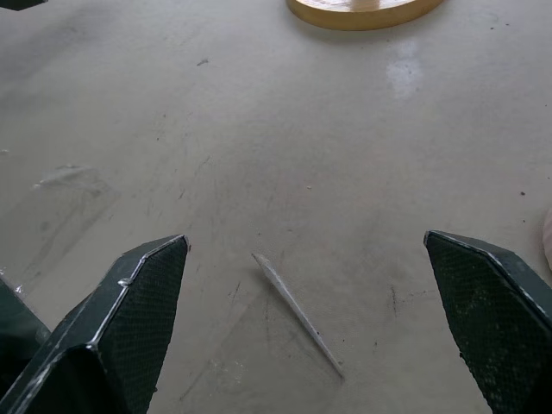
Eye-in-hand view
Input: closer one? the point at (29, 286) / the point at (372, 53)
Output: Closer: the point at (29, 286)
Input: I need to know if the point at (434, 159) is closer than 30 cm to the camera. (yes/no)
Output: yes
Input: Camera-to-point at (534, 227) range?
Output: About 12.9 cm.
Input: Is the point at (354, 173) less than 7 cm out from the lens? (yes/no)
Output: no
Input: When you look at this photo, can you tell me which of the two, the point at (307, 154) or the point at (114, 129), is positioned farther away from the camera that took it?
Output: The point at (114, 129) is more distant.
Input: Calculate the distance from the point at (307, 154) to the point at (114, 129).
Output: The distance is about 12.7 cm.
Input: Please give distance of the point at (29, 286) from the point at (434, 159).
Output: Best guess: 20.4 cm.
